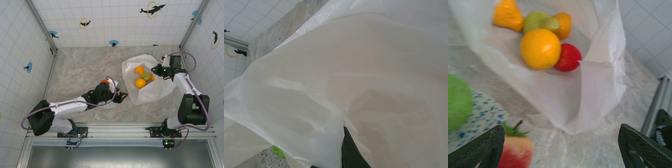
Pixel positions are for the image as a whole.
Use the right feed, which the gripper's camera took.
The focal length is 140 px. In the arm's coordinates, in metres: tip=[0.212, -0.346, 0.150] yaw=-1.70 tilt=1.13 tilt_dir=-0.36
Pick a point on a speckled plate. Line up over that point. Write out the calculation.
Speckled plate: at (483, 115)
Where the gripper would land: (529, 150)
Offset right in the picture ~ -0.065 m
Offset up in the picture ~ 0.050 m
Picture right, in the arm's axes = (cos(yaw), sin(yaw)) = (cos(-1.70), sin(-1.70)) = (-0.129, -0.992)
Picture up, in the arm's axes = (-sin(yaw), cos(yaw)) = (0.992, -0.129)
Move = offset right * picture right + offset up * picture up = -0.065 * (-0.129, -0.992) + 0.050 * (0.992, -0.129) = (0.058, 0.058) m
New position = tip + move = (0.212, -0.346) + (0.058, 0.058) = (0.270, -0.288) m
Distance to move = sqrt(0.058**2 + 0.058**2) = 0.082 m
Already lined up (within 0.02 m)? 0.082 >= 0.02, so no
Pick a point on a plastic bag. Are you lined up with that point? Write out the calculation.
Plastic bag: at (588, 91)
Where the gripper would land: (529, 150)
Offset right in the picture ~ 0.072 m
Offset up in the picture ~ 0.082 m
Picture right, in the arm's axes = (cos(yaw), sin(yaw)) = (cos(-1.70), sin(-1.70)) = (-0.129, -0.992)
Picture up, in the arm's axes = (-sin(yaw), cos(yaw)) = (0.992, -0.129)
Move = offset right * picture right + offset up * picture up = 0.072 * (-0.129, -0.992) + 0.082 * (0.992, -0.129) = (0.072, -0.082) m
New position = tip + move = (0.212, -0.346) + (0.072, -0.082) = (0.284, -0.428) m
Distance to move = sqrt(0.072**2 + (-0.082)**2) = 0.109 m
Lined up (within 0.02 m)? 0.109 >= 0.02, so no
